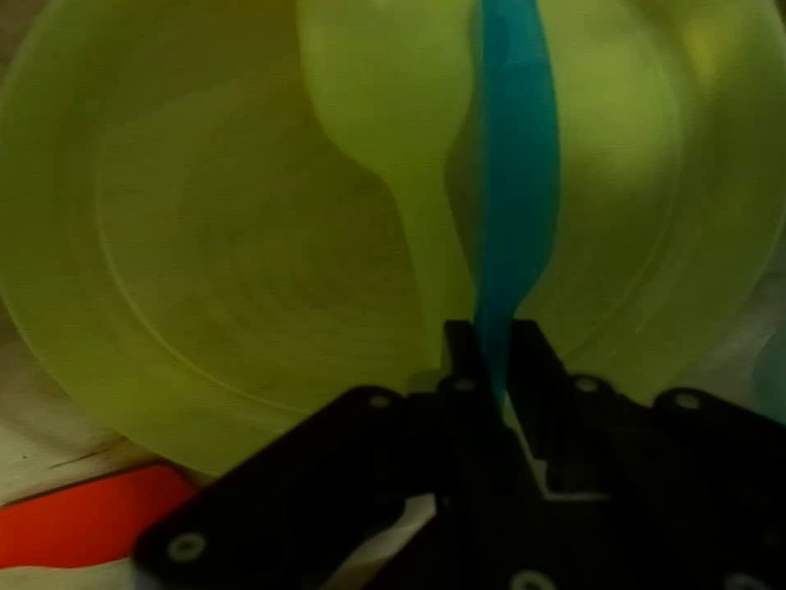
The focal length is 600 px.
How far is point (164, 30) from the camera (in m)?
0.122
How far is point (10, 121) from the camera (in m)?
0.124
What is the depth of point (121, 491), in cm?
22.4
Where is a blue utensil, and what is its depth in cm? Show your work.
Location: (517, 181)
Opposite edges: (480, 199), (558, 200)
Size in pixels = √((558 − 480)² + (200 − 199)²) = 78 px
True size ≈ 2.0 cm
Distance = focal length × true size / size in pixels = 600 × 2.0 / 78 = 15.4 cm
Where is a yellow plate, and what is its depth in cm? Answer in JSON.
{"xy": [38, 213], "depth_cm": 14.0}
